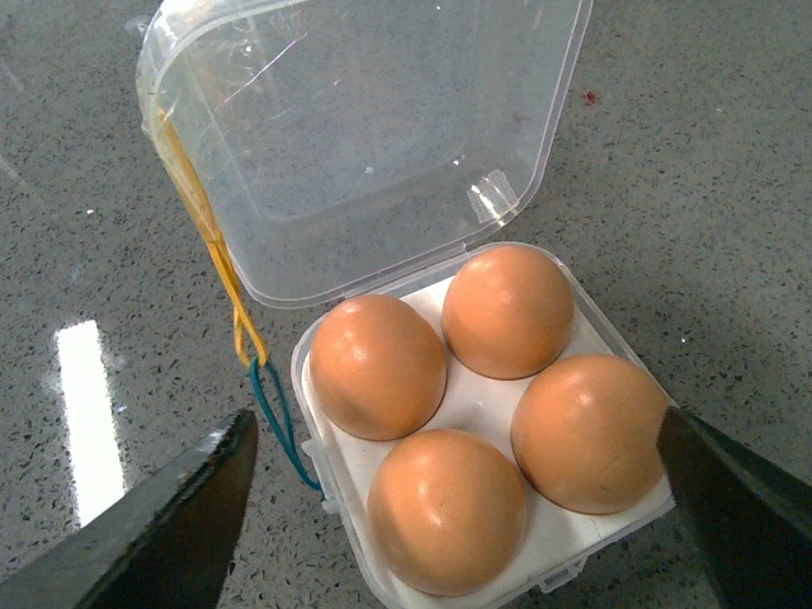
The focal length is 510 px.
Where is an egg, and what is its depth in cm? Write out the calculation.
Location: (447, 504)
Endpoints: (389, 454), (503, 568)
Apparent size = sqrt((503 - 389)^2 + (568 - 454)^2) = 161 px
Real size ≈ 3.9 cm
Depth = focal length * real size / apparent size = 510 * 3.9 / 161 = 12.4 cm
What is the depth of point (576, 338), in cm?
16.6
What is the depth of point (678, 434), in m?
0.095
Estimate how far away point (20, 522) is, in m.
0.179
